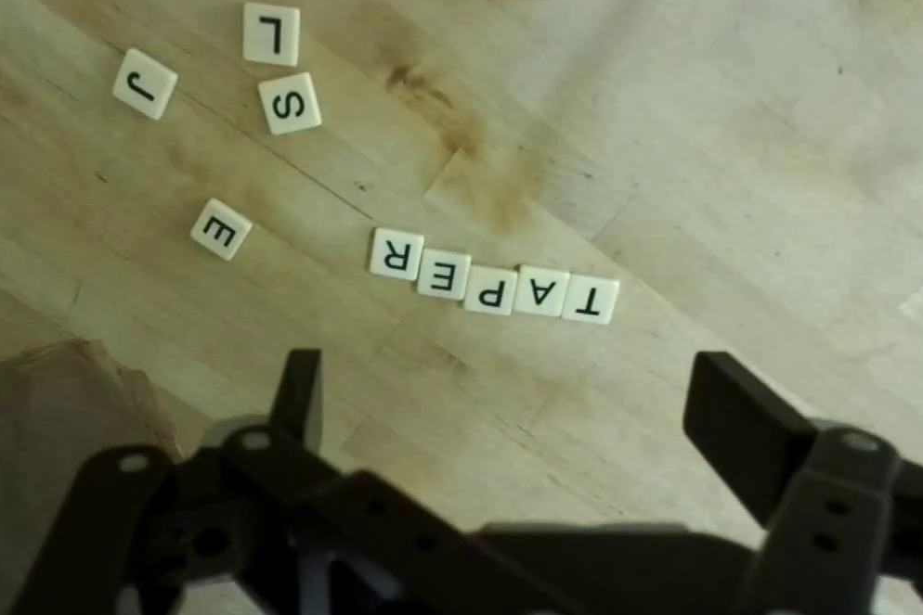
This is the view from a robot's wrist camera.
(1) Before the grasp: does one of the tiles fit within a 8mm grip aperture?
Solution: No.
(2) Where along the depth axis is the tiles, counting from the camera? (in millimetres)
Solution: 265mm.
